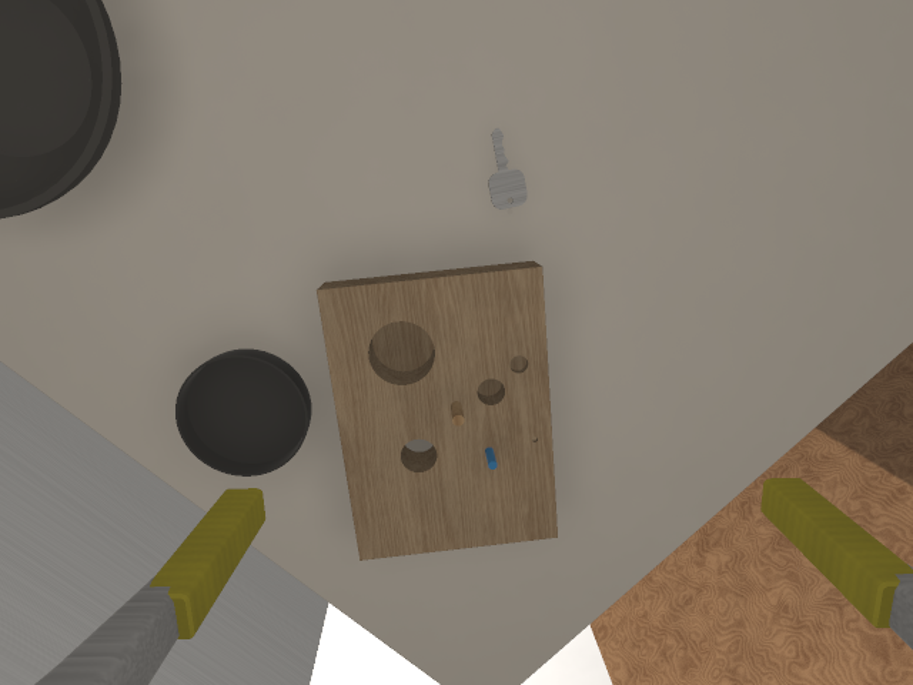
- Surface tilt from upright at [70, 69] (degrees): 90 deg
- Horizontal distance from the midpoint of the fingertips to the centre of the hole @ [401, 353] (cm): 5 cm
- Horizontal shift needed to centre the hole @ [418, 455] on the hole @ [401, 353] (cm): 7 cm
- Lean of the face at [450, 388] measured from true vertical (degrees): 90 deg
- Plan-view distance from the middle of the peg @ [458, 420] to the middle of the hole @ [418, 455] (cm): 4 cm
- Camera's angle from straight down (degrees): 15 deg
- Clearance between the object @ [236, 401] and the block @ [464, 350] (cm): 2 cm
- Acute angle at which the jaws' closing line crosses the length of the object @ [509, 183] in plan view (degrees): 79 deg
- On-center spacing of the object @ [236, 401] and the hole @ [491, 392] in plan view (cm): 17 cm
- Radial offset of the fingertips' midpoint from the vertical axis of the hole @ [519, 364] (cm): 6 cm
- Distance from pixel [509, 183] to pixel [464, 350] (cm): 11 cm
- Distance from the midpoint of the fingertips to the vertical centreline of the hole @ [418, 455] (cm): 11 cm
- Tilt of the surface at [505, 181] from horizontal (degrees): 0 deg
